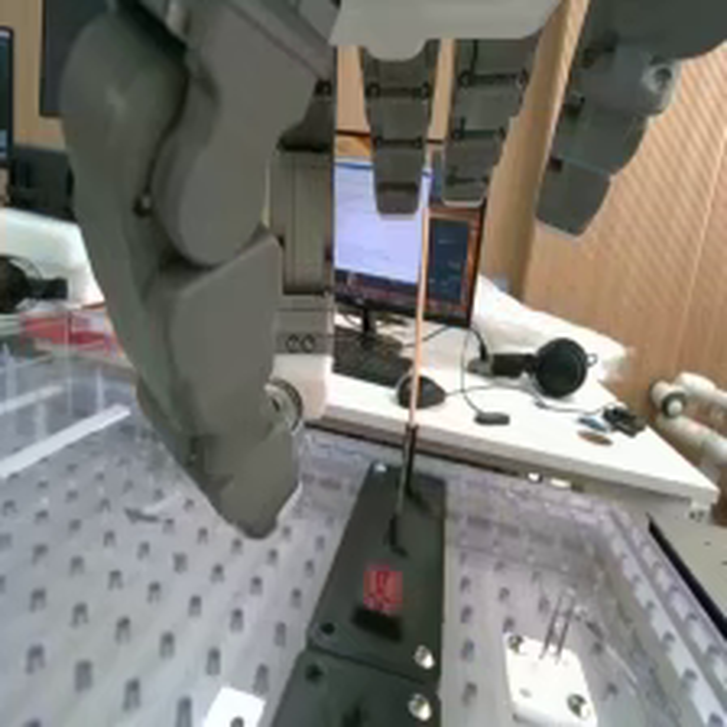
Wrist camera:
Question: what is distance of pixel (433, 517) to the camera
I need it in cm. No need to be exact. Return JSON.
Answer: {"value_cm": 33}

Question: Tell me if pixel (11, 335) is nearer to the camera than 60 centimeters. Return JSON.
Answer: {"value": false}

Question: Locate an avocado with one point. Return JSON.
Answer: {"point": null}

